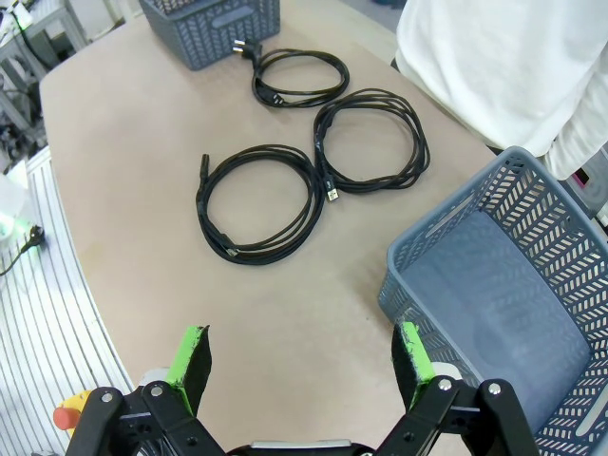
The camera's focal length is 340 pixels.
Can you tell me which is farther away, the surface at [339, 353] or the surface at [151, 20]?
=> the surface at [151, 20]
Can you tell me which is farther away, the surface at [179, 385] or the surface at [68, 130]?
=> the surface at [68, 130]
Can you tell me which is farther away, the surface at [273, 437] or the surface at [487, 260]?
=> the surface at [487, 260]
